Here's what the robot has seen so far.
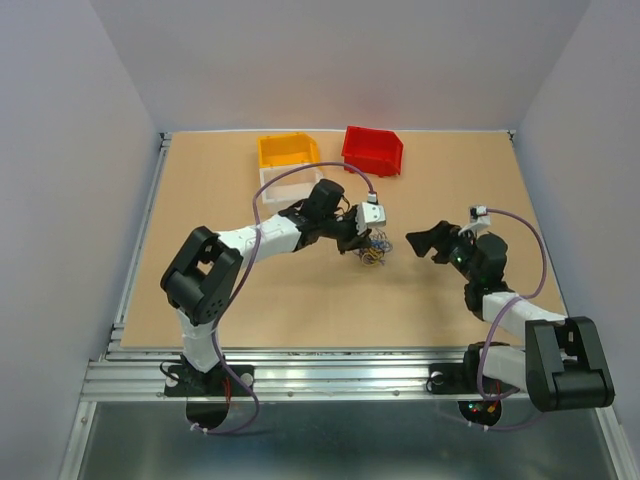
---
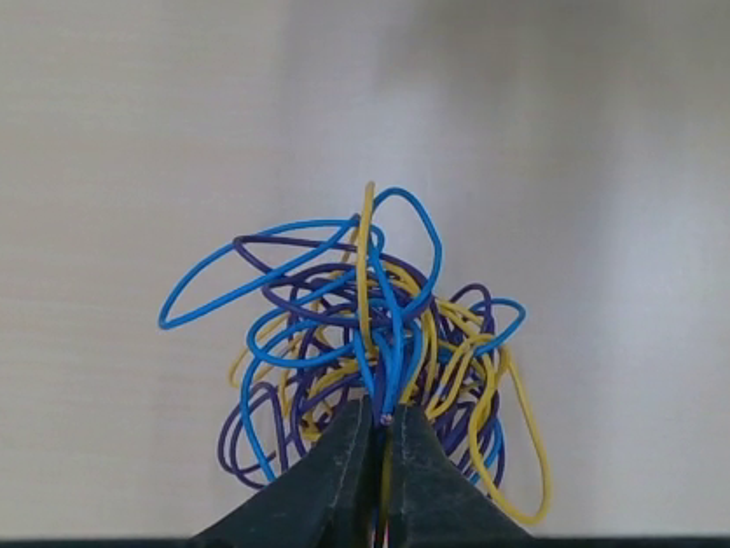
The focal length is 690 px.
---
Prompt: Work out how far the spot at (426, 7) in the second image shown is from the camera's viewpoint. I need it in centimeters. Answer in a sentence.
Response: The camera is 26.9 centimeters from the spot at (426, 7) in the second image shown.

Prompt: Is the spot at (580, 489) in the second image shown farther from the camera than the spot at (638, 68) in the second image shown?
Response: nope

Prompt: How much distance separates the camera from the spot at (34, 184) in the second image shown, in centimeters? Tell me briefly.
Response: Roughly 26.5 centimeters from the viewpoint.

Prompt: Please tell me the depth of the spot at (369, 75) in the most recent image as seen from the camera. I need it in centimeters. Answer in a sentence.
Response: I'd estimate 26.4 centimeters.

